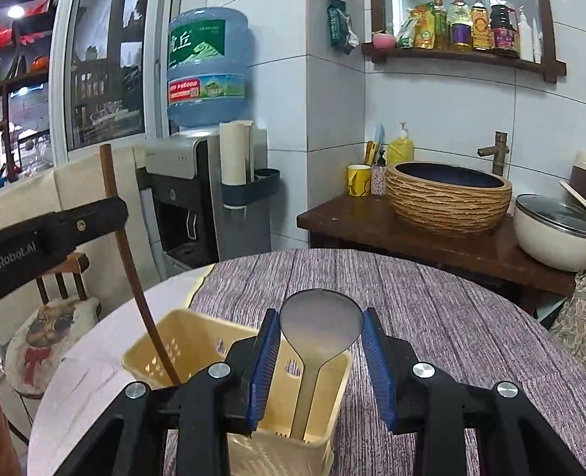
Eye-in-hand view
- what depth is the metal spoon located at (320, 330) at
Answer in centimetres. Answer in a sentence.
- The distance between the lens and the metal spoon located at (320, 330) is 12.2 centimetres.
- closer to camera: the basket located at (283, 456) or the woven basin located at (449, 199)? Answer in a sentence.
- Between the basket located at (283, 456) and the woven basin located at (449, 199), the one closer to the camera is the basket.
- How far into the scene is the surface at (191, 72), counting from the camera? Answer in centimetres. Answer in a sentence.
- The scene depth at the surface at (191, 72) is 67.8 centimetres.
